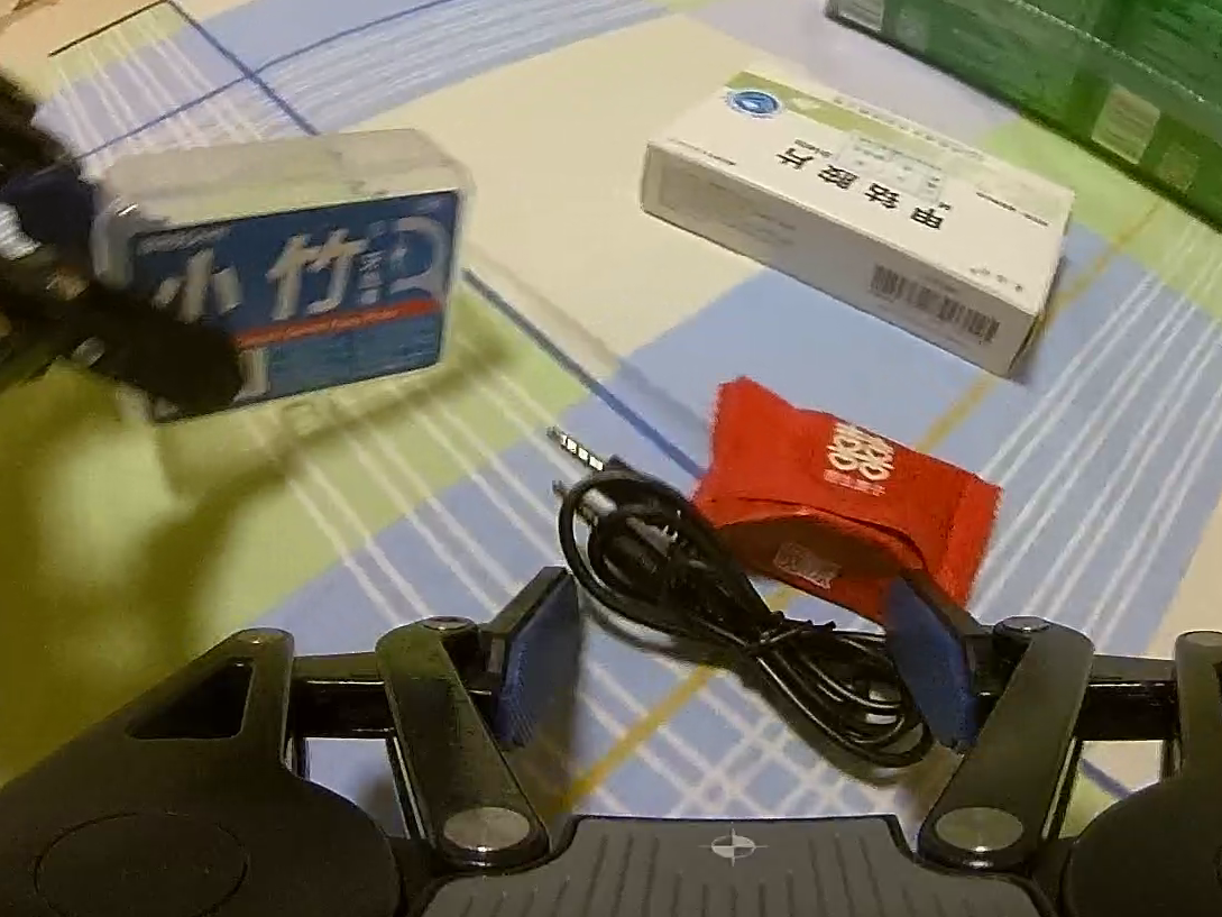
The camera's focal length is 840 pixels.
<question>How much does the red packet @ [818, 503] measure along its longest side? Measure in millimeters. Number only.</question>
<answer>60</answer>
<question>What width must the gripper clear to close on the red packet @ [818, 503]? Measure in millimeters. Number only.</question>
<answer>35</answer>
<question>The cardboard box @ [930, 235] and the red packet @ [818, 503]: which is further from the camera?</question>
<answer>cardboard box</answer>
